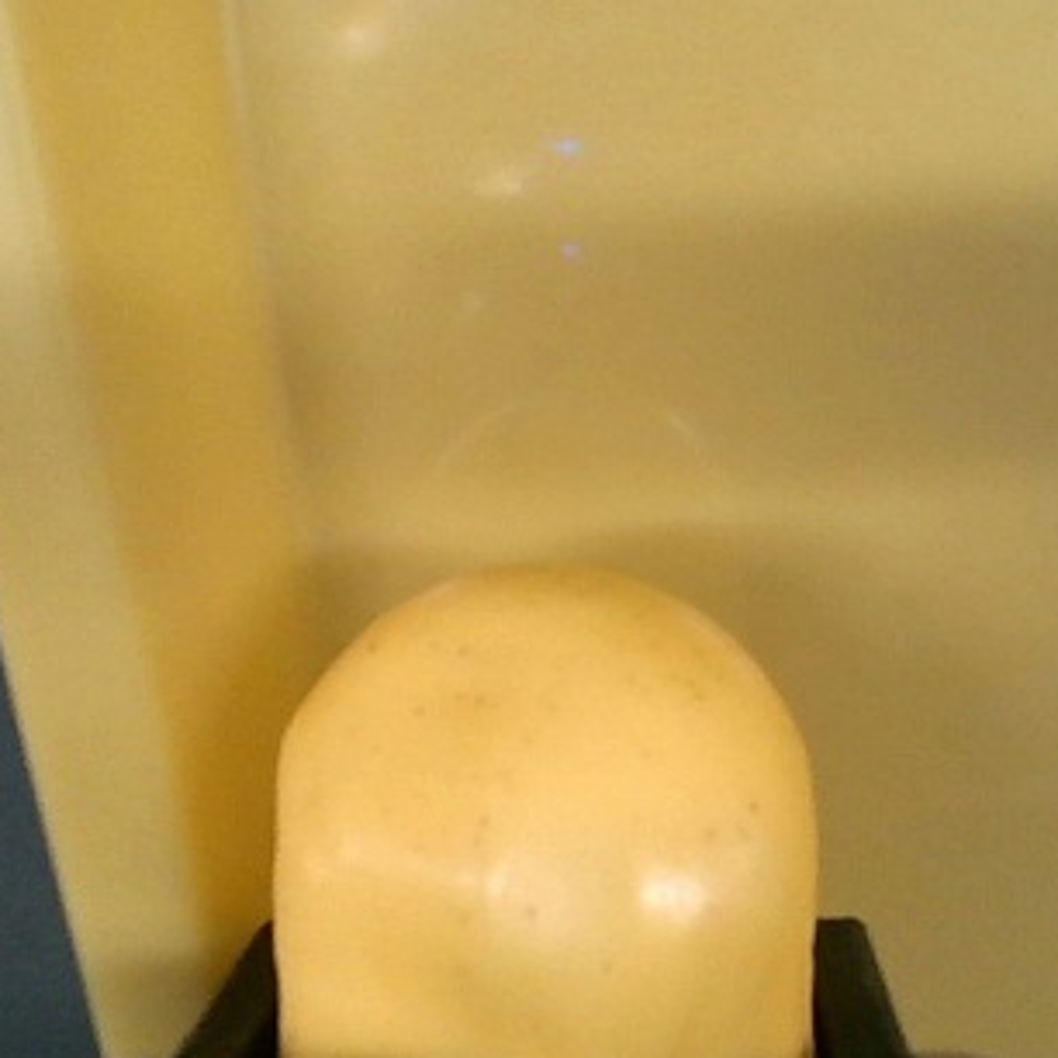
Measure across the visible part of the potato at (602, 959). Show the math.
Real size ≈ 5.1 cm
Edges: (278, 959), (814, 959)
Apparent size = 814 - 278 = 536 px
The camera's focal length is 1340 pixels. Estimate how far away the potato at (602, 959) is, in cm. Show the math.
Distance from the camera = focal length * real size / apparent size = 1340 * 5.1 / 536 = 12.7 cm
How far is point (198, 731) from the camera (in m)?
0.151
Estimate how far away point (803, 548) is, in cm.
16.7
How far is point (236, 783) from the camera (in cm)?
15.7
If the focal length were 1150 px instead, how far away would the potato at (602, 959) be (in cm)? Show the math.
Distance from the camera = focal length * real size / apparent size = 1150 * 5.1 / 536 = 10.9 cm
